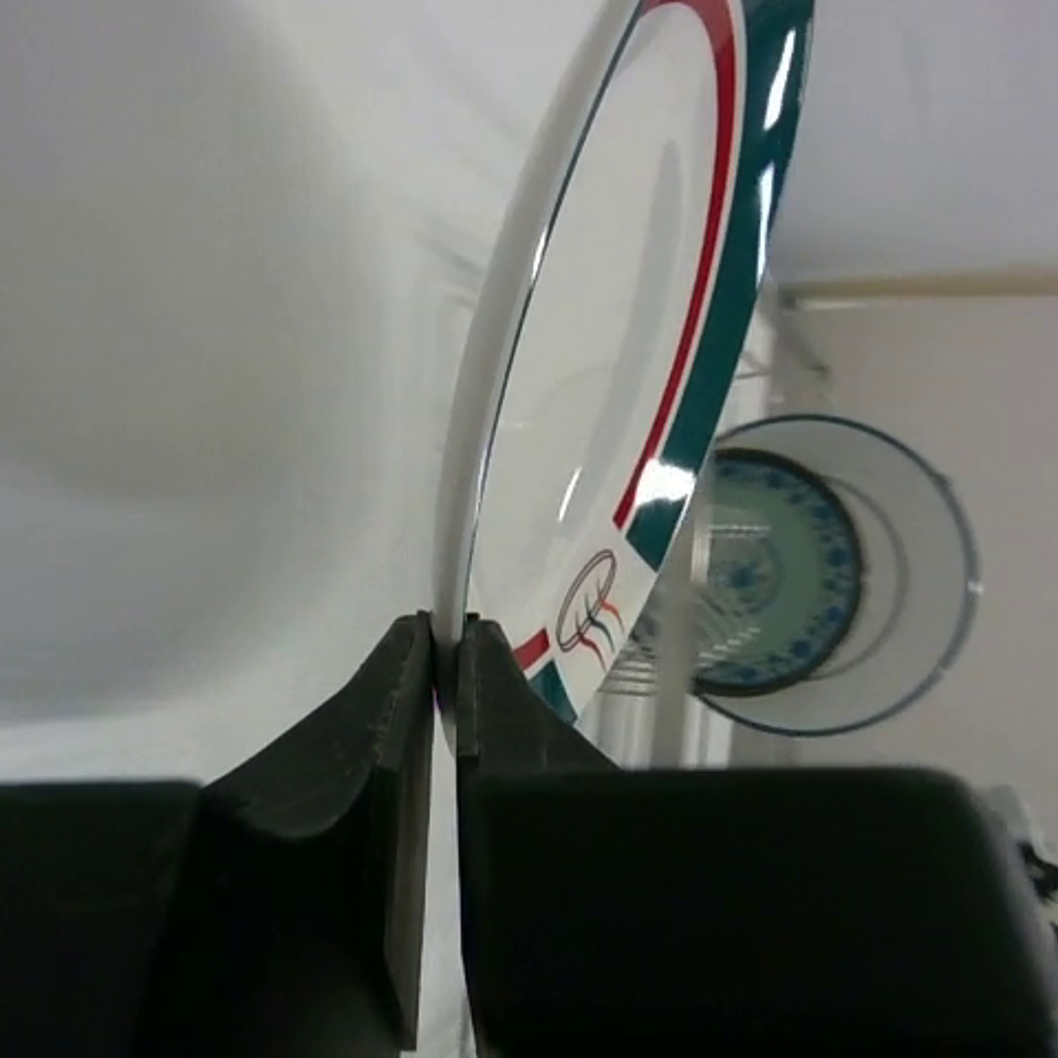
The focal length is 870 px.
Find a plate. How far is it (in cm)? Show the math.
Position in the image: (790, 578)
Endpoints: (773, 691), (794, 460)
Apparent size = √((794 − 773)² + (691 − 460)²) = 232 px
True size ≈ 14.0 cm
Distance from the camera = focal length × true size ÷ apparent size = 870 × 14.0 ÷ 232 = 52.5 cm
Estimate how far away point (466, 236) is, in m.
0.36
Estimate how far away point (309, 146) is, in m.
0.27
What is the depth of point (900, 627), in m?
0.53
